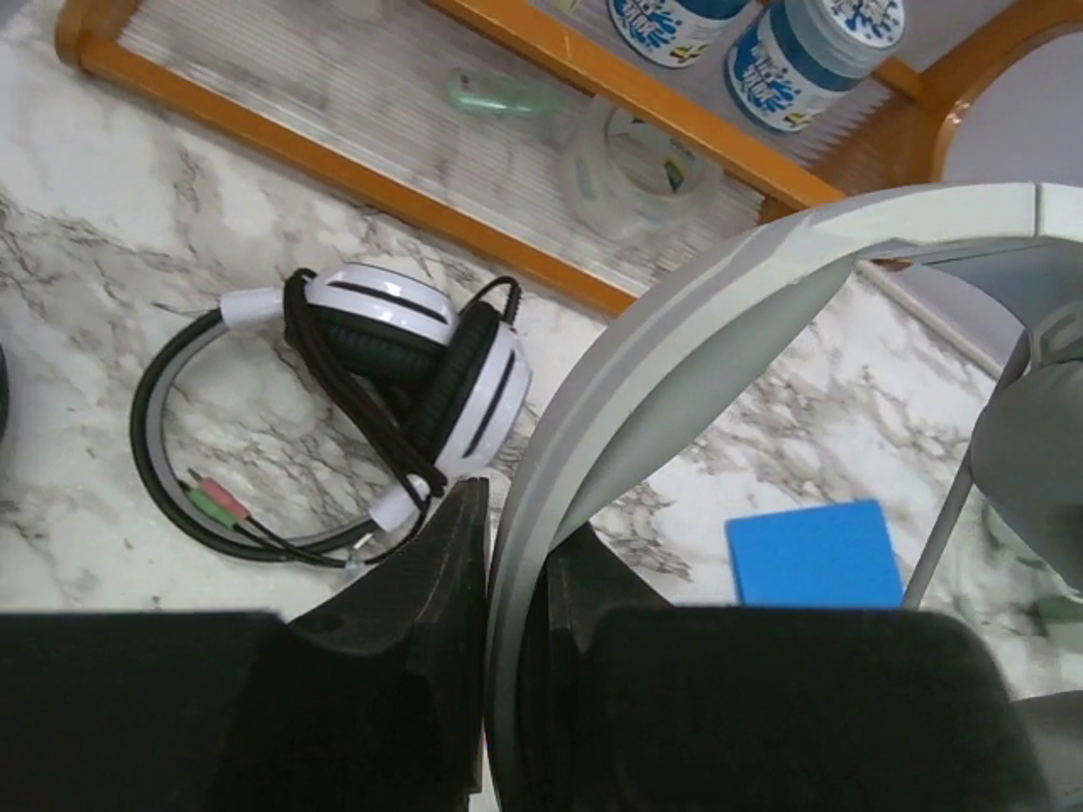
Q1. Seen from the camera, in which direction would pushing the blue card at <818, 557> sideways first bring it nearer to the white-and-black headphones at <449, 371>: right or left? Format: JSON
A1. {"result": "left"}

Q2. If a robot mixed up left and right and fetched what it thought was the left one of the blue card at <818, 557> and the white-and-black headphones at <449, 371> in this image, which would it bring, the white-and-black headphones at <449, 371> or the blue card at <818, 557>? Format: JSON
A2. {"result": "the blue card"}

Q3. Trimming the picture strip by strip from its bottom, does the blue card at <818, 557> survive longer than the white-and-black headphones at <449, 371>? Format: JSON
A3. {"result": "no"}

